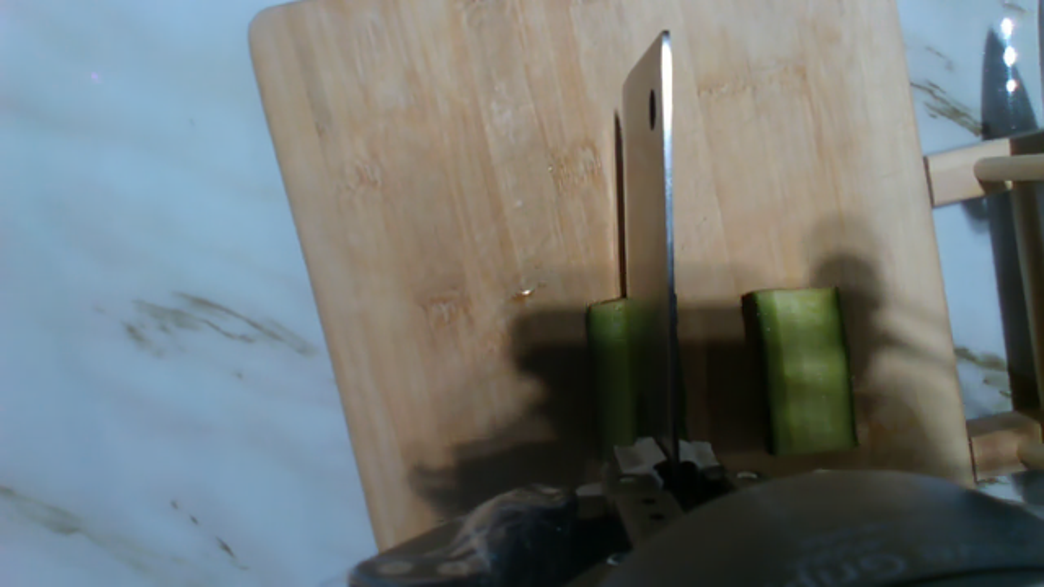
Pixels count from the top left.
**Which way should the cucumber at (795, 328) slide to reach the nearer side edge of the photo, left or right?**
right

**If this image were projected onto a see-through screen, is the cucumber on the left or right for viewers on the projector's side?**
right

